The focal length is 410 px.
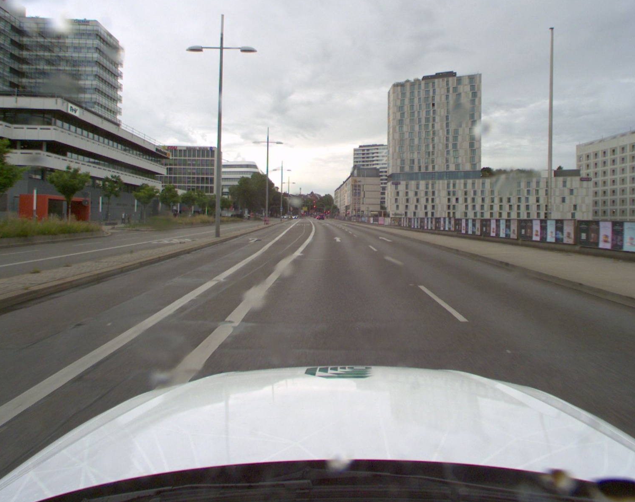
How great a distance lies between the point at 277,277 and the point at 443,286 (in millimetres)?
4085

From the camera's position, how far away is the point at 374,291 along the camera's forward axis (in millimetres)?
8588

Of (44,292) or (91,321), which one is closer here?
(91,321)

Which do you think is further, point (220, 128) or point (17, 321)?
point (220, 128)

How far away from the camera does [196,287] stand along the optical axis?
9435 millimetres

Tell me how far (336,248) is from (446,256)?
20.4 feet

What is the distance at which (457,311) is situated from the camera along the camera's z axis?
21.9 ft

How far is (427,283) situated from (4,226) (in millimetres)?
27211

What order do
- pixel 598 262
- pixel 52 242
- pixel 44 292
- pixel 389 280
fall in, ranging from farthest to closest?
pixel 52 242
pixel 598 262
pixel 389 280
pixel 44 292

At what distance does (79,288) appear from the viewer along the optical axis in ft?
31.5

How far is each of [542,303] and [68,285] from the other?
9.58m

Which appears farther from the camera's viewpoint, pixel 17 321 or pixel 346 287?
pixel 346 287

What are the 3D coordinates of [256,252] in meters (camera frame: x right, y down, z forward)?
(-2.66, 0.02, 18.47)

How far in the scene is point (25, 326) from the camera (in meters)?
6.29

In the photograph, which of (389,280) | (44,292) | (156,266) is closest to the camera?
(44,292)

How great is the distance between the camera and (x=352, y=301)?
25.1ft

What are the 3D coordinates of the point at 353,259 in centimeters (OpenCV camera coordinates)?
(134, 28, 1486)

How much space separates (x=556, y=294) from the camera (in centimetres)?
808

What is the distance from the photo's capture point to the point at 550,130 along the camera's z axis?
16.0 metres

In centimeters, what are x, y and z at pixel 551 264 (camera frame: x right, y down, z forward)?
(668, 37, 1145)

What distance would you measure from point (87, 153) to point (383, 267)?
69699 mm

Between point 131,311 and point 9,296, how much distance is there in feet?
8.18

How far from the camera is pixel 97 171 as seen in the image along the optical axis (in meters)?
72.5
